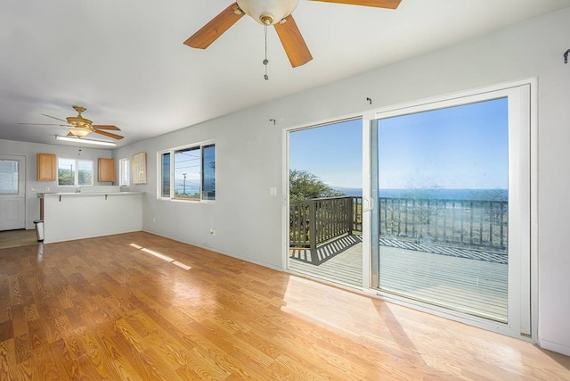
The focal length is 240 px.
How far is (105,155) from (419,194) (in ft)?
29.7

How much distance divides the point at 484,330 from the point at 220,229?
12.2 feet

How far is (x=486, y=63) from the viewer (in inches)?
79.3

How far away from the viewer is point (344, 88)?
2826 mm

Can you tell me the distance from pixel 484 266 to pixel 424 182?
89 cm

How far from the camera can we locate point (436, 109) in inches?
91.0

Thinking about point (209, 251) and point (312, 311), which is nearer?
point (312, 311)

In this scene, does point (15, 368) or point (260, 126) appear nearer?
point (15, 368)

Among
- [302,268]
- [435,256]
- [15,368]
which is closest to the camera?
[15,368]

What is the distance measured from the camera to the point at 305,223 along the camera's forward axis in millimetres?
4559

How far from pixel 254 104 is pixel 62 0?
235 cm

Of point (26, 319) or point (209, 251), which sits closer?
point (26, 319)

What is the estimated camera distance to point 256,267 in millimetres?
3615

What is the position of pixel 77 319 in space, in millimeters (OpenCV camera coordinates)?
(-1864, 1157, 2164)

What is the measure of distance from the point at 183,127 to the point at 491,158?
5042 millimetres

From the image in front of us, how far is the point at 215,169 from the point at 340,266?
2780 millimetres

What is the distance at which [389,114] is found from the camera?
99.9 inches

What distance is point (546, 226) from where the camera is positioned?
1800 mm

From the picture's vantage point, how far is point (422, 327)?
2.07 meters

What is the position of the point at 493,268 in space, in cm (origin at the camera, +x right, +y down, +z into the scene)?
(182, 68, 211)

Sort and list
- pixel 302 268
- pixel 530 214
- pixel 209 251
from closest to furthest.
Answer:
1. pixel 530 214
2. pixel 302 268
3. pixel 209 251

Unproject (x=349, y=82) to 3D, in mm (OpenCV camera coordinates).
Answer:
(744, -1241, 2781)

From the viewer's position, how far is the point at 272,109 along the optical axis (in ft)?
11.7
